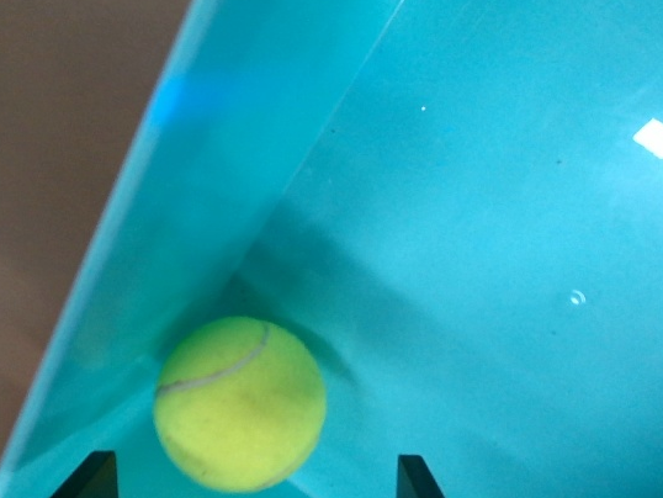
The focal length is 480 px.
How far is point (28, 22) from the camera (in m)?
0.183
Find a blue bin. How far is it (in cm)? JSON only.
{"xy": [433, 184], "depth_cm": 16.2}
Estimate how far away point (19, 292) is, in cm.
23.4
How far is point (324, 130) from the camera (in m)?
0.165
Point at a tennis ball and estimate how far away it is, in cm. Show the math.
Position in the image: (238, 412)
Opposite edges: (218, 490), (261, 320)
Span in the image = √((261 − 218)² + (490 − 320)²) = 175 px
Real span ≈ 6.2 cm
Depth = focal length × real span ÷ span in the image = 480 × 6.2 ÷ 175 = 17.0 cm
